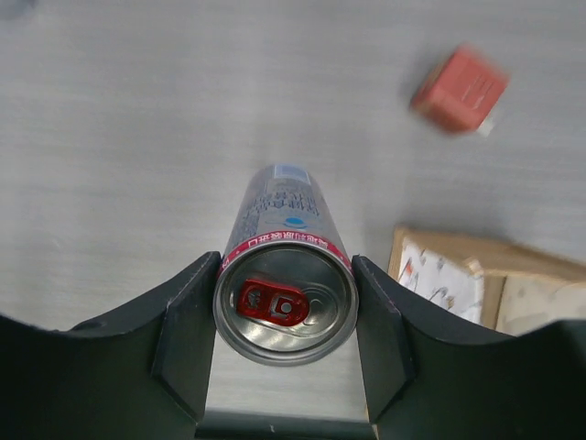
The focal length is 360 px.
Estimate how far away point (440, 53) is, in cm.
36.9
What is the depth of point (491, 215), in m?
0.387
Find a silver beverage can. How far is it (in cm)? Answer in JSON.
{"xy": [286, 295], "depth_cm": 12.0}
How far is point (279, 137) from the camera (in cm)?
37.5
